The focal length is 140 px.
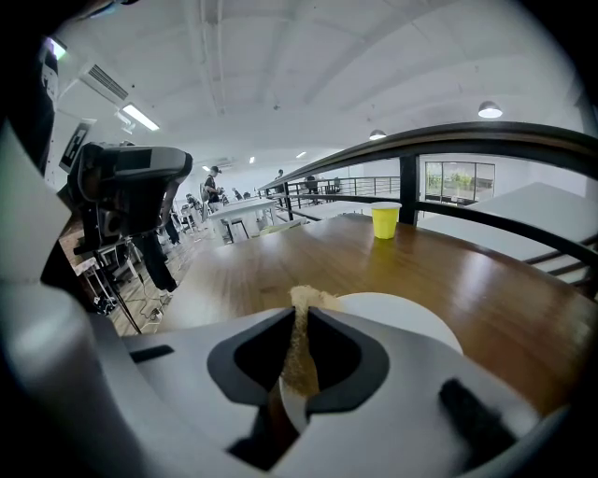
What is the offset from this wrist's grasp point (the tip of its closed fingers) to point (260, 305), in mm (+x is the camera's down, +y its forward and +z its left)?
(35, 65, 46)

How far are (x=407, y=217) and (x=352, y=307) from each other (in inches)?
18.08

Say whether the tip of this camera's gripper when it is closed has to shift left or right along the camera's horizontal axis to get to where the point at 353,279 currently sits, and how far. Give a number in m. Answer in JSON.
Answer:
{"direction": "right", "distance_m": 0.085}

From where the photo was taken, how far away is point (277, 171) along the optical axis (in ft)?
14.76

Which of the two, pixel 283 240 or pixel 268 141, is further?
pixel 268 141

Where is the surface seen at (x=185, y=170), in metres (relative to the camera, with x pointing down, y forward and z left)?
(-0.071, 0.113, 0.120)

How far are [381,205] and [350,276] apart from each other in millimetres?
202

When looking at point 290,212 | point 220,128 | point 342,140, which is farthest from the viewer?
point 342,140

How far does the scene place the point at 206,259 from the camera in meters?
0.34

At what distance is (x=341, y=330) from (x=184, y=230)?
566.1cm

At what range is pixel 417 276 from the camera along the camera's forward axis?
0.17m

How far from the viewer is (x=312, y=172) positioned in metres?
0.94

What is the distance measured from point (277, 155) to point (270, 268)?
487.9cm

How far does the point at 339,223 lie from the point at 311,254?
22.6 cm

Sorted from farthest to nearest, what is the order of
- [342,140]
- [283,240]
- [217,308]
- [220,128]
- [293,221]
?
[342,140] > [220,128] > [293,221] > [283,240] > [217,308]

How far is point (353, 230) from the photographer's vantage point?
393mm

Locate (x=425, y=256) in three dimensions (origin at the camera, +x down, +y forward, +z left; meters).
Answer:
(0.032, 0.212, -0.233)

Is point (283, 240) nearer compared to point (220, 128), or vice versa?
point (283, 240)

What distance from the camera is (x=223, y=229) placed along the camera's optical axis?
8.592 feet

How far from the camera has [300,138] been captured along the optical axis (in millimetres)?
3550

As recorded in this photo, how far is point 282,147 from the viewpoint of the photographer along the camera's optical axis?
3596mm

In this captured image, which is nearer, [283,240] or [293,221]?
[283,240]

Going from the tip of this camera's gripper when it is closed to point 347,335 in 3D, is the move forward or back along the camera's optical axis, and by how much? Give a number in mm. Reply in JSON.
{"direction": "back", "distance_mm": 44}

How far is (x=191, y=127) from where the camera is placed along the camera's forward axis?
2518mm

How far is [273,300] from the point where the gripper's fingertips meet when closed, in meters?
0.08

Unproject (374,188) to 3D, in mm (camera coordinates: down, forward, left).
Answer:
(-2078, 5171, -2982)

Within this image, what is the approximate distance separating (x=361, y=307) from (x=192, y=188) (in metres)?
5.70
